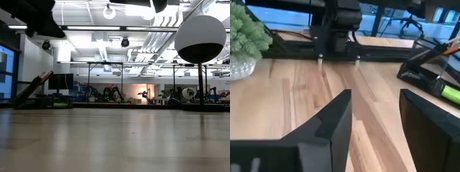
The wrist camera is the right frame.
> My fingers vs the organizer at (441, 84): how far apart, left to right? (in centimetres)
19.1 cm right or so.
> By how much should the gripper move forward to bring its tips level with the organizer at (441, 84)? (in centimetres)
Approximately 34.4 cm.
